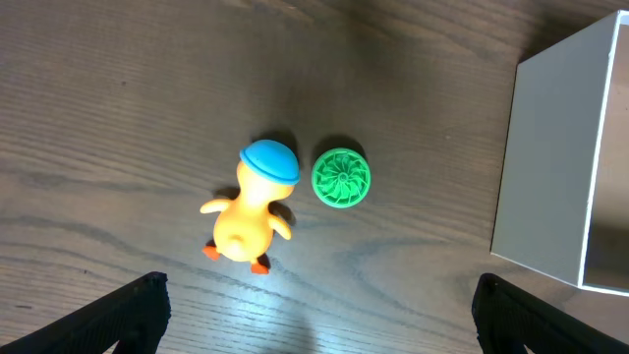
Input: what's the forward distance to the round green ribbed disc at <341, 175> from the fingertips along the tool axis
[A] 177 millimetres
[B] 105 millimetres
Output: [A]
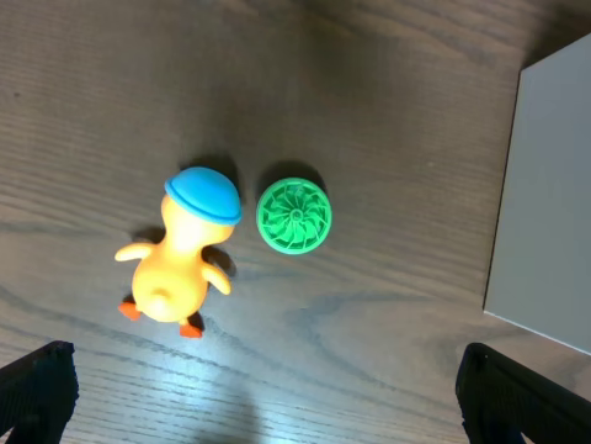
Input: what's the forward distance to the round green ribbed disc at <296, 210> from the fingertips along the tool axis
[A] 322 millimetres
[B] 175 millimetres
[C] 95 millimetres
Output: [B]
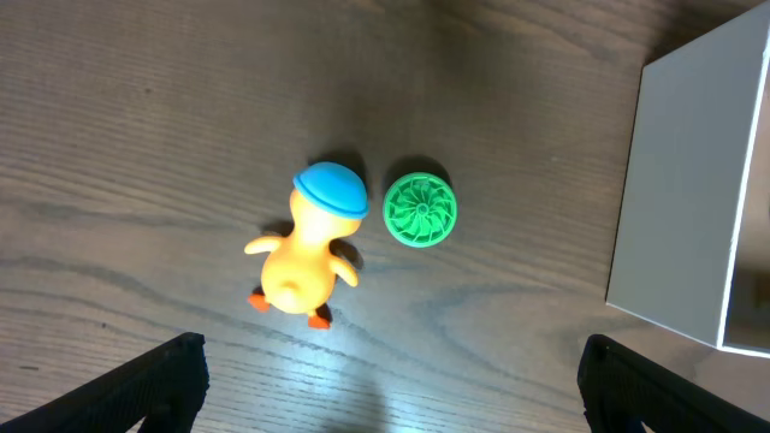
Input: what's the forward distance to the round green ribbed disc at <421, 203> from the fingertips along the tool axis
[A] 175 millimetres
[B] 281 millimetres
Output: [A]
